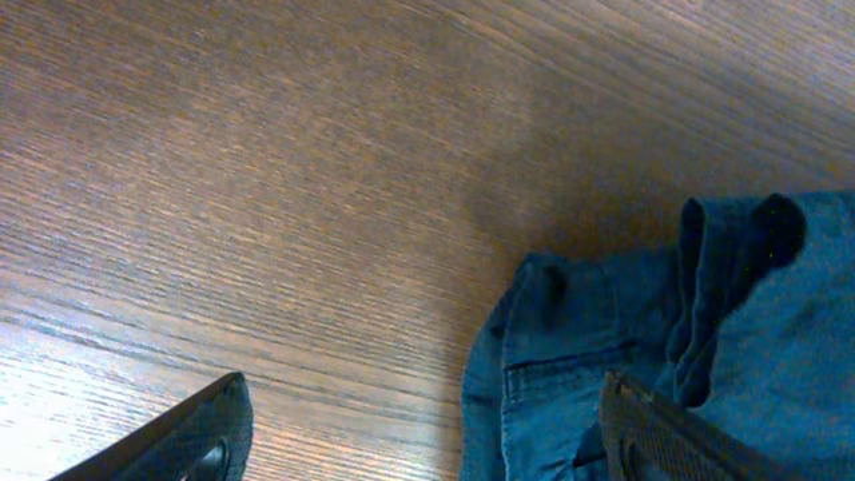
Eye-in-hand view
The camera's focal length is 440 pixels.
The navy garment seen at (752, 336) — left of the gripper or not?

No

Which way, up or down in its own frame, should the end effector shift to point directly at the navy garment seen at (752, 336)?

Move the gripper down.

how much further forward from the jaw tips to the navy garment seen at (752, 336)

5.0 centimetres along the approach axis.

